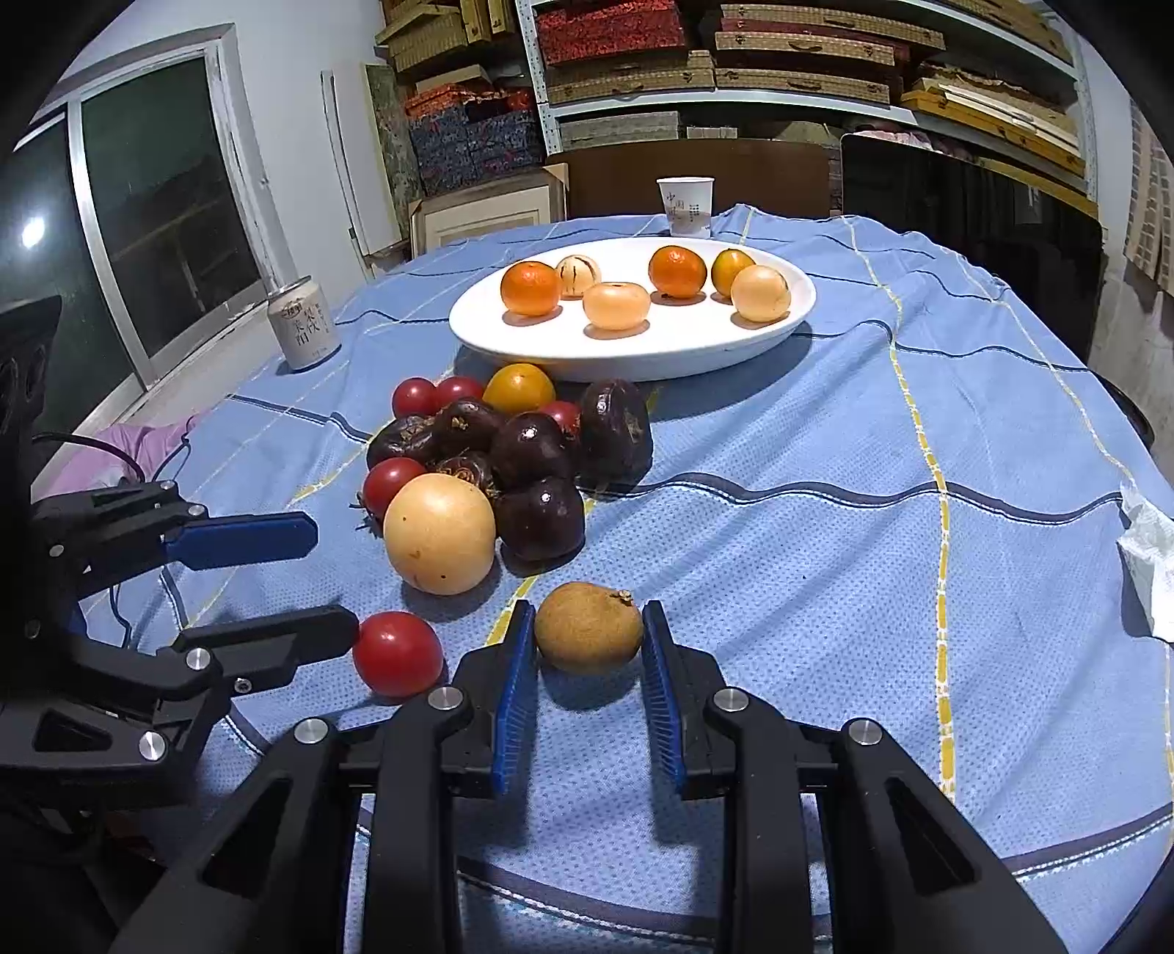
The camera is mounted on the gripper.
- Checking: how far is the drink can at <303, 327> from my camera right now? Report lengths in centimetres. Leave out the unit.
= 36.6
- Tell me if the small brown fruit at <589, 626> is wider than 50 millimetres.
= no
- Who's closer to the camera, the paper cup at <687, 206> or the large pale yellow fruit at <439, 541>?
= large pale yellow fruit
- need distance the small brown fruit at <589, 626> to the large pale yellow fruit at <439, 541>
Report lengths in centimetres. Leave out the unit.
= 5.8
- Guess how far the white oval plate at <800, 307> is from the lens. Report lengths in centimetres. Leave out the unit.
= 24.4
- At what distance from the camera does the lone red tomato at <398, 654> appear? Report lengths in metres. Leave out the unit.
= 0.121
